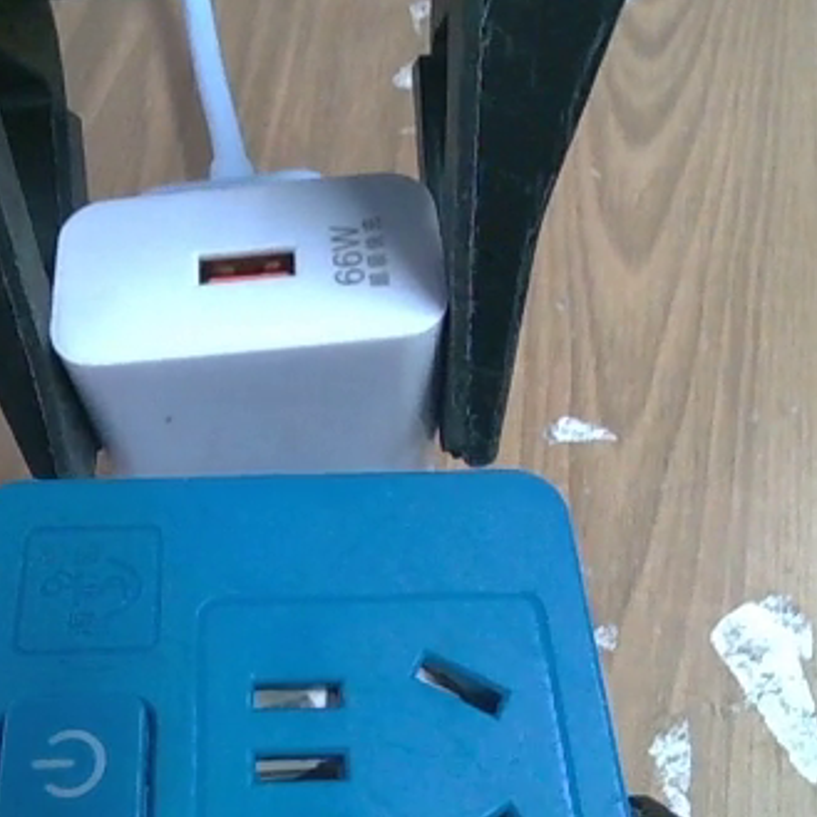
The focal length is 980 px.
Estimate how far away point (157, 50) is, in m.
0.262
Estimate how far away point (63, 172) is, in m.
0.147
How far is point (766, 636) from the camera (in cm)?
18.2
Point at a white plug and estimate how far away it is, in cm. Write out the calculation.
Pixel: (244, 324)
Edges: (53, 332), (442, 320)
Size in pixels = sqrt((442 - 53)^2 + (332 - 320)^2) = 389 px
Physical size: about 4.8 cm
Distance from the camera = focal length * physical size / size in pixels = 980 * 4.8 / 389 = 12.1 cm
